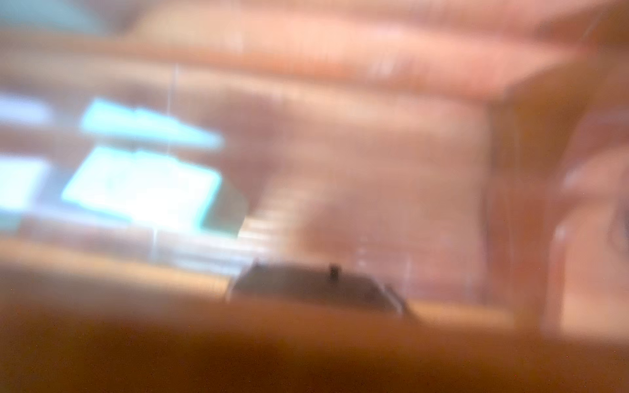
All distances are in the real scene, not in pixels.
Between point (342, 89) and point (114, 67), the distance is 19 centimetres.
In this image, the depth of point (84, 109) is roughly 18 centimetres.
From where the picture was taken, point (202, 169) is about 17 centimetres away.
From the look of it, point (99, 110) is 18 centimetres from the camera.
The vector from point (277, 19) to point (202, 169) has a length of 13 centimetres.
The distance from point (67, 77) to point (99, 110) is 4 centimetres.
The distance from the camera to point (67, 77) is 18 centimetres.
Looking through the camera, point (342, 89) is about 18 centimetres away.
